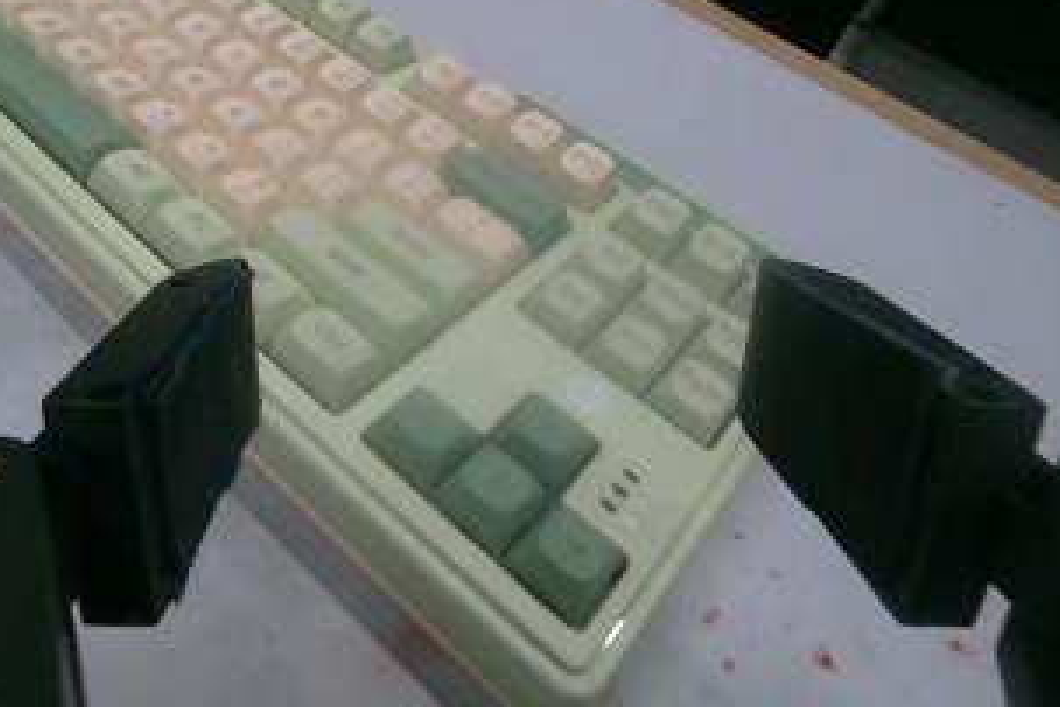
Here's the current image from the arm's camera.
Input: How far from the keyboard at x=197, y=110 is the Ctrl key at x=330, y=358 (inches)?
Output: 3.9 in
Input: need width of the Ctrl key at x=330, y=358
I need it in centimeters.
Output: 2.1 cm
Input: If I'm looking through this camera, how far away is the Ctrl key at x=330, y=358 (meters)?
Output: 0.166 m
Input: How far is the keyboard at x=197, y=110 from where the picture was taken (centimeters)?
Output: 22.1 cm
